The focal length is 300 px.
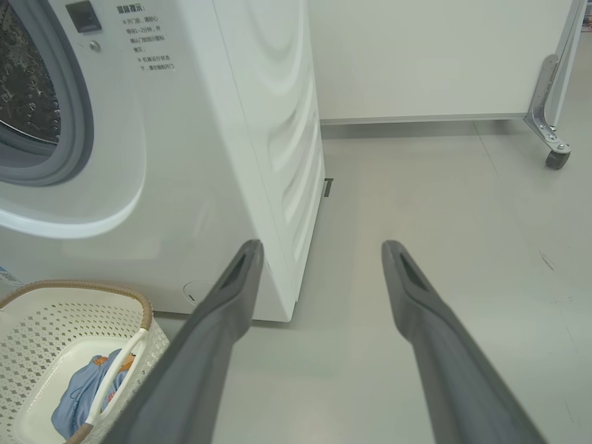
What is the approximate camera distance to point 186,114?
11.15 inches

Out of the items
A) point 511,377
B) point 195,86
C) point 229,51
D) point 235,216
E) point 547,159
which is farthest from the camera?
point 547,159

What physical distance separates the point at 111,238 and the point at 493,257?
2.236ft

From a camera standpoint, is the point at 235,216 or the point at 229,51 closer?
the point at 229,51

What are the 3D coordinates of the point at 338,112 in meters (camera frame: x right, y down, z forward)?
(0.138, -0.359, 1.021)

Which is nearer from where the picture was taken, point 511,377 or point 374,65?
point 511,377

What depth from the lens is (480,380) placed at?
2.31 inches

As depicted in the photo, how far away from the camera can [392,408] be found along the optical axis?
1.344 feet

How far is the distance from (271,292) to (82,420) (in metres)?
0.31

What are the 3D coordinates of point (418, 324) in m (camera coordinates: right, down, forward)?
(0.034, 0.028, 0.080)

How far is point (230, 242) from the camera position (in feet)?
1.28

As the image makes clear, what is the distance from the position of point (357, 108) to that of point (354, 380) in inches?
32.71

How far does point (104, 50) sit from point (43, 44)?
0.192 ft

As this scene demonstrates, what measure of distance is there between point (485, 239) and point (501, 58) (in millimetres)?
546

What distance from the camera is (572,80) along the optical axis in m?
1.24

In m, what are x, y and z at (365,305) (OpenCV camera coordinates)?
(0.130, 0.159, 0.555)

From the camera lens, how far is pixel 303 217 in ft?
2.07

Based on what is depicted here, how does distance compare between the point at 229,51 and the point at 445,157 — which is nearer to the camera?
the point at 229,51

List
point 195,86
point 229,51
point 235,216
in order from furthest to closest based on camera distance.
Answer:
1. point 235,216
2. point 229,51
3. point 195,86

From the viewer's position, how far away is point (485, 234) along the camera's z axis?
641 millimetres

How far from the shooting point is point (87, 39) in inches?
10.87

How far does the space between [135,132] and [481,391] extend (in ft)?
1.15

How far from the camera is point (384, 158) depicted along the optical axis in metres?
0.97
